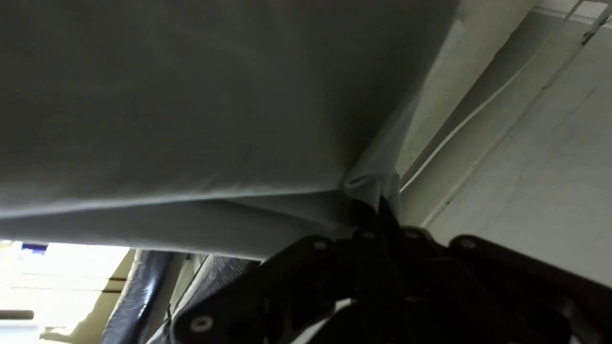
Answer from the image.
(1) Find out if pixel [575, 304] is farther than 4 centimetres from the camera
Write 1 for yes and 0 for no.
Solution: 1
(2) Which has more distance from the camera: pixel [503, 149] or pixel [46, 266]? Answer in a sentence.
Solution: Of pixel [46, 266] and pixel [503, 149], the more remote from the camera is pixel [46, 266].
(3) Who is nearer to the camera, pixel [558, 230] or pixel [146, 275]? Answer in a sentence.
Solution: Weighing pixel [558, 230] against pixel [146, 275] for camera distance, the nearer is pixel [558, 230].
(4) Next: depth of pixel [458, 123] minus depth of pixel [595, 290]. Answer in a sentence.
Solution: The front-to-back separation from pixel [595, 290] back to pixel [458, 123] is 113.7 centimetres.
